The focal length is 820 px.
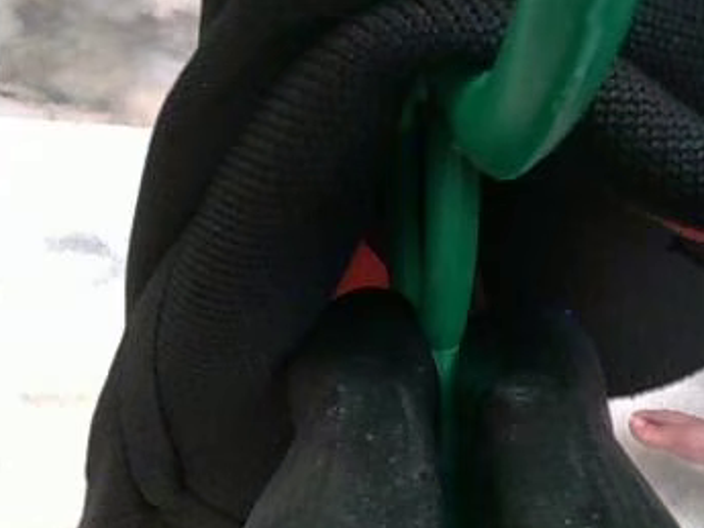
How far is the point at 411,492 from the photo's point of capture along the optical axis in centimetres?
5.9

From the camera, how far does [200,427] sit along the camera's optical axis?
10.7cm

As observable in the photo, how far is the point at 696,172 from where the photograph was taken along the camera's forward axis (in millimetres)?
68

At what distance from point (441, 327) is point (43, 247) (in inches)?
36.45

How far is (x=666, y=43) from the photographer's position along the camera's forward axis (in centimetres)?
6.9

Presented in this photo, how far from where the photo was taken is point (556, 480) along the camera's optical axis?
6.1 centimetres

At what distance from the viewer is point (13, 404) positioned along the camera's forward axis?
2.723ft

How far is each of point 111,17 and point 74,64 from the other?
0.102 meters

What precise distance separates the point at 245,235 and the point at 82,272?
2.909ft

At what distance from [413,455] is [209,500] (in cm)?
6.3

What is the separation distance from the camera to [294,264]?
0.296 feet

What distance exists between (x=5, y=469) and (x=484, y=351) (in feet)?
2.671

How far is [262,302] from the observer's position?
0.306 ft

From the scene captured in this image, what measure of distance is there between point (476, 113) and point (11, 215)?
0.983m

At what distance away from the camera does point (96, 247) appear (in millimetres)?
945

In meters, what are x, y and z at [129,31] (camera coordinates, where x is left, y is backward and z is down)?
(0.304, -1.146, -0.316)

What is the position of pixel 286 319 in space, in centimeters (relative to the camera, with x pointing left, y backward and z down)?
(0.7, -9.4, 0.6)

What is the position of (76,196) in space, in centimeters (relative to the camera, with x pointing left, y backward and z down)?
(32.6, -98.2, -7.8)
